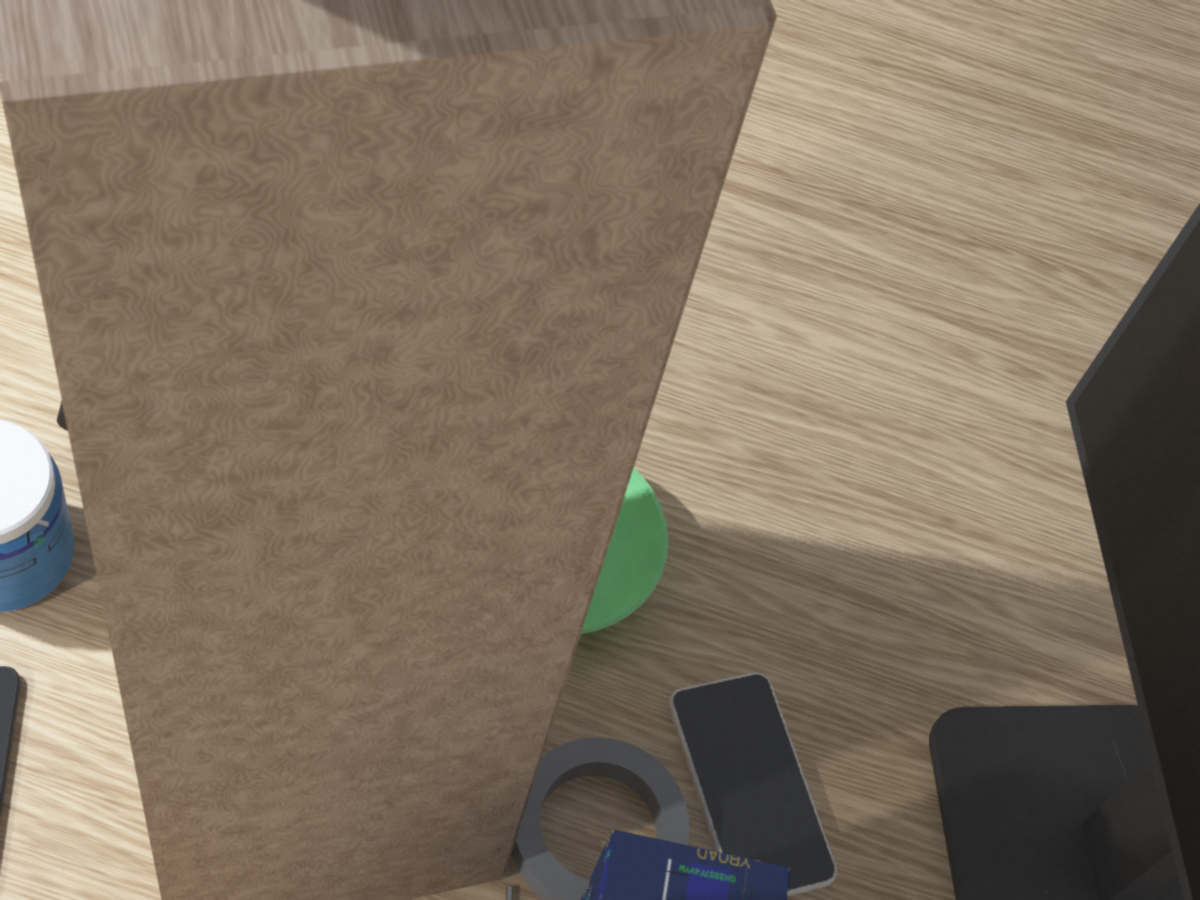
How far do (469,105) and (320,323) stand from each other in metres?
0.10

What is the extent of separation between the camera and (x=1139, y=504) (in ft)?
3.54

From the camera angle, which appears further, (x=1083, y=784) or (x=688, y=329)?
(x=688, y=329)

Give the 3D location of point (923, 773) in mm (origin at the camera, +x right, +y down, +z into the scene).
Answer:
(211, 211, 1189)

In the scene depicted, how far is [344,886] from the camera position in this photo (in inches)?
41.00

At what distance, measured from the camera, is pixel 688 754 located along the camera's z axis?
116.4 cm

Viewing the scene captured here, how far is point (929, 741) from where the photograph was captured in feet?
3.93

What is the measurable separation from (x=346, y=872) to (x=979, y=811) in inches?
16.26

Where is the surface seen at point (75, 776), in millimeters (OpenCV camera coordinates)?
(-318, 198, 1107)

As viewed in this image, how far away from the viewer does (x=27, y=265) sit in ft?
4.23

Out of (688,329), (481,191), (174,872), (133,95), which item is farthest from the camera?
(688,329)

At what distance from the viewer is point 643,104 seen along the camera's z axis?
0.50 m

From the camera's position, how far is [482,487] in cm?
67.1

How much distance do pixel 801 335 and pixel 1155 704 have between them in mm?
417

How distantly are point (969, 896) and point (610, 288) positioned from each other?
0.69 m

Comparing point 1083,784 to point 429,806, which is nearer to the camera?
point 429,806

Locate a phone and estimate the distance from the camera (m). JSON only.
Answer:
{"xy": [751, 778], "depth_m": 1.161}

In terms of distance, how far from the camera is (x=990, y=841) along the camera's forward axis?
3.807 ft
